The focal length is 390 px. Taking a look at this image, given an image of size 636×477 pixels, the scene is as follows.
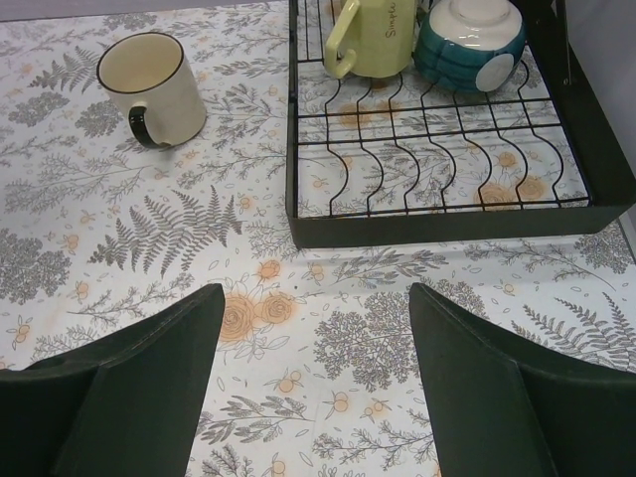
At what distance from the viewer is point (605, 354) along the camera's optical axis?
1.051 feet

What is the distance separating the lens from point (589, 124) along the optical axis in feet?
1.188

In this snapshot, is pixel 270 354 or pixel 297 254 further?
pixel 297 254

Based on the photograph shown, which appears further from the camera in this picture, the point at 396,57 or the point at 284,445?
the point at 396,57

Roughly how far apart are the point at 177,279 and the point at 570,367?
1.159ft

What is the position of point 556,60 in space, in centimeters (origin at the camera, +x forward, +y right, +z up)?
(40.5, 25.0, 19.2)

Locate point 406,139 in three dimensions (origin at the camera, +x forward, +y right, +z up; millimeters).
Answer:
(423, 96, 112)

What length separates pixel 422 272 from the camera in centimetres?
36.2

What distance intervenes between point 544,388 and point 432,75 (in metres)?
0.426

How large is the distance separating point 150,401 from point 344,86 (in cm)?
43.7

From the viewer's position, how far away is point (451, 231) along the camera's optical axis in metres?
0.336

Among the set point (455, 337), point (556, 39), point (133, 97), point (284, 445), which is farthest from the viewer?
point (556, 39)

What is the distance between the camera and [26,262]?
0.392 meters

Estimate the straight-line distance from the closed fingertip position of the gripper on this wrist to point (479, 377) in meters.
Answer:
0.075

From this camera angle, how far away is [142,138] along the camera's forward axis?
1.238ft

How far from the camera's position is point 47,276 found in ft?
1.259

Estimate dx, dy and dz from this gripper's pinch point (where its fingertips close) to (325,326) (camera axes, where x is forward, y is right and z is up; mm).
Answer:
(196, 8, -55)

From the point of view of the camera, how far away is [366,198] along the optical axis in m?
0.397

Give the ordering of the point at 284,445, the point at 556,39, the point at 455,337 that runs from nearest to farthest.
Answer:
the point at 455,337, the point at 284,445, the point at 556,39

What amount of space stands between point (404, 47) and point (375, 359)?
32.5 centimetres

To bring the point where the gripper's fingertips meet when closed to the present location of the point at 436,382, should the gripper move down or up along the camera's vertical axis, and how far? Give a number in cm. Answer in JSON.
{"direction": "down", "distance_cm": 2.2}

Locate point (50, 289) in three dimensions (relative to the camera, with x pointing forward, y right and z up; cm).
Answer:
(37.7, -26.2, -4.6)

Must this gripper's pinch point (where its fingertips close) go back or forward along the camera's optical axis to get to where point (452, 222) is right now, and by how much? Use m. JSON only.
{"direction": "forward", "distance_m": 0.170}

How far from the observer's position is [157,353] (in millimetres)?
90

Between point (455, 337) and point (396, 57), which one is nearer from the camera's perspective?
point (455, 337)

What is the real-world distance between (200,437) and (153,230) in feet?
0.676

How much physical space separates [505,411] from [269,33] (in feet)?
1.860
